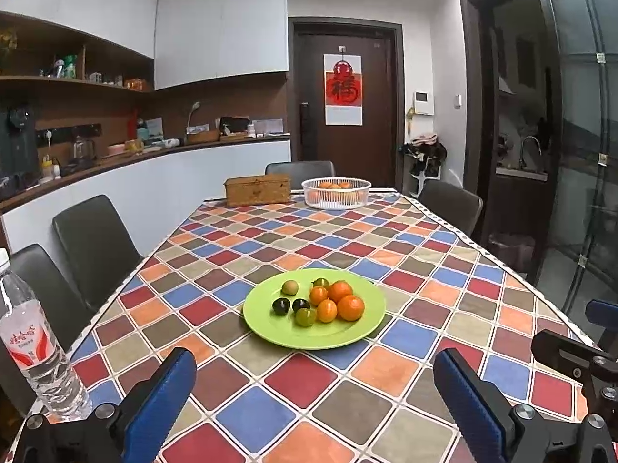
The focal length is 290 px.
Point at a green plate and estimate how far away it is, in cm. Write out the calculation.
Pixel: (276, 329)
Endpoints: (243, 309), (384, 309)
Apparent span = 384 − 243 = 141 px
Real span ≈ 21.6 cm
Depth = focal length × real span / apparent span = 290 × 21.6 / 141 = 44.4 cm
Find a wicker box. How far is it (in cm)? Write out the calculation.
Pixel: (250, 189)
Endpoints: (226, 192), (290, 187)
Apparent span = √((290 − 226)² + (192 − 187)²) = 64 px
Real span ≈ 24.7 cm
Depth = focal length × real span / apparent span = 290 × 24.7 / 64 = 111.9 cm
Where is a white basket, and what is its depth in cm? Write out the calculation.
Pixel: (348, 198)
Endpoints: (304, 193), (368, 193)
Apparent span = 368 − 304 = 64 px
Real span ≈ 23.1 cm
Depth = focal length × real span / apparent span = 290 × 23.1 / 64 = 104.7 cm
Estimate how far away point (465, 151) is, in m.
1.804
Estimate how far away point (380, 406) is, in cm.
29.3
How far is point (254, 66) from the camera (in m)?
1.670
